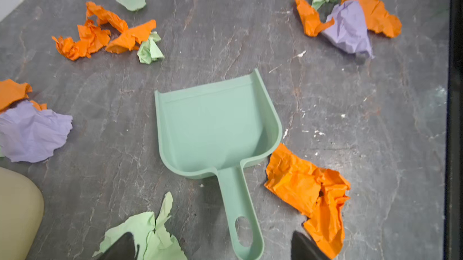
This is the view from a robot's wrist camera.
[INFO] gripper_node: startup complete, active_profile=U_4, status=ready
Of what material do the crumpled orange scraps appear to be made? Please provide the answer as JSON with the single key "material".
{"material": "paper"}
How far should I advance the hand so its fingertips are level with the green scrap near [162, 247]? A rough figure will do.
62 millimeters
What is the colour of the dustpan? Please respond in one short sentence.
The dustpan is pale green.
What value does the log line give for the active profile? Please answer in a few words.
U_4
To center the green scrap near [162, 247] on the gripper's axis, what sideways and vertical motion is required? A rough figure will do.
left by 51 millimeters and down by 97 millimeters
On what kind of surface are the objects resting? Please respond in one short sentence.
The objects are resting on a dark grey surface with a mottled, stone-like pattern.
